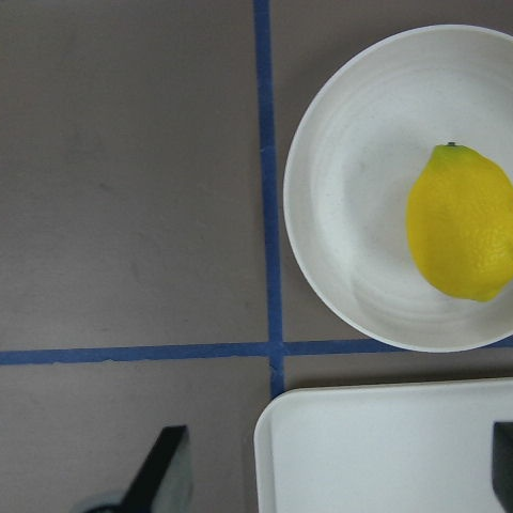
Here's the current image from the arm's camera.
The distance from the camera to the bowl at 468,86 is 314 mm.
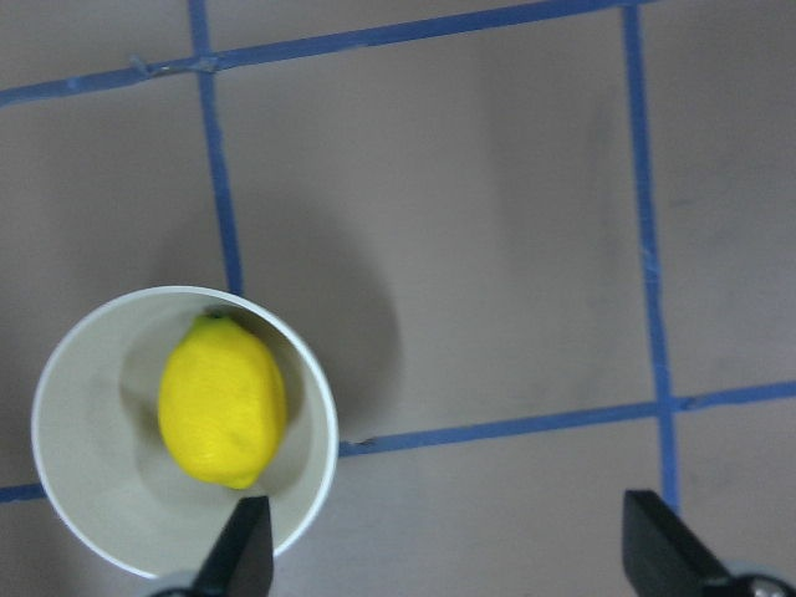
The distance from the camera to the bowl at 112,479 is 317 mm.
